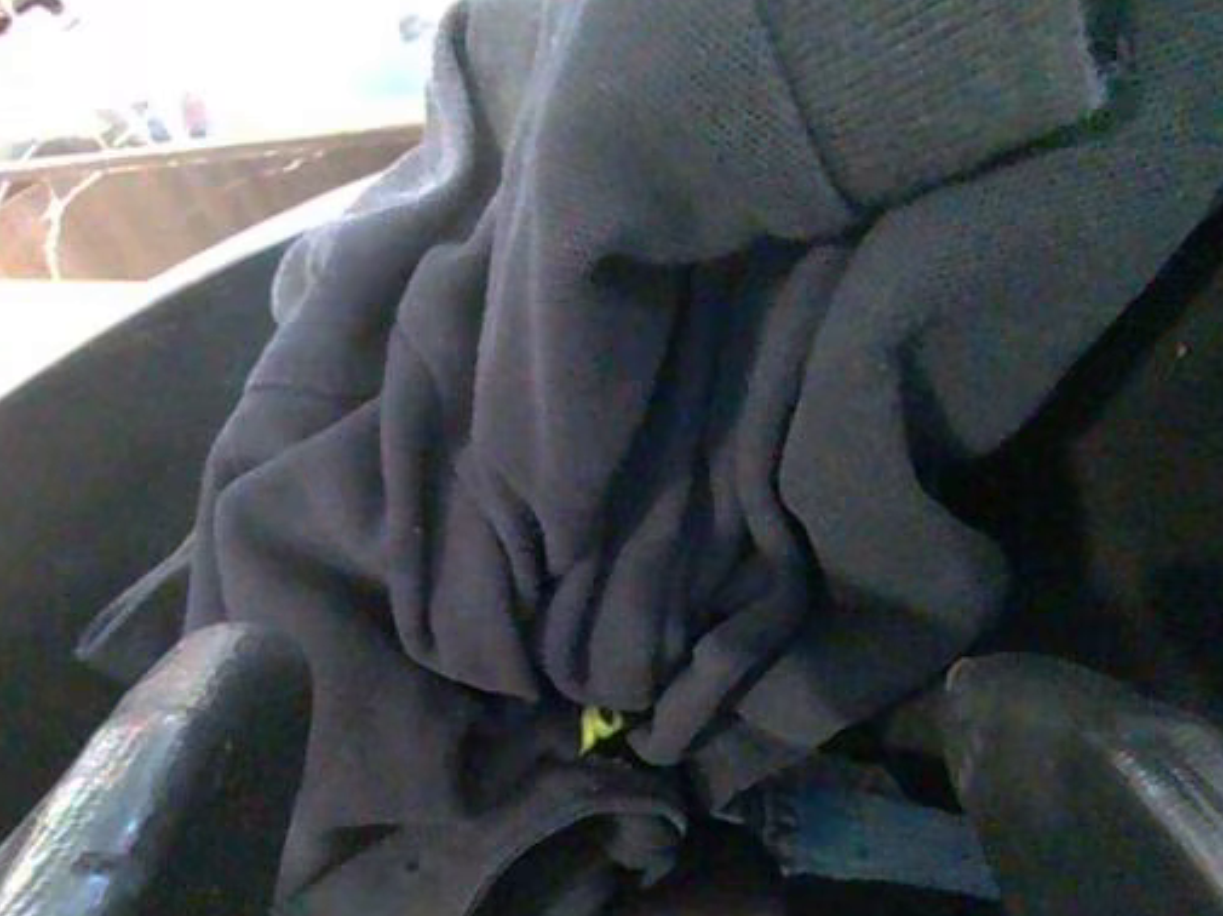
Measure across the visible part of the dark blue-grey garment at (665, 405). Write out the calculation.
Actual size ~ 12.1 cm
Edge pixels: (343, 220), (998, 596)
Apparent size = sqrt((998 - 343)**2 + (596 - 220)**2) = 755 px
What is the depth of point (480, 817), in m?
0.185
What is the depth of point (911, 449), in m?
0.140
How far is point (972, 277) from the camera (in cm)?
11.5
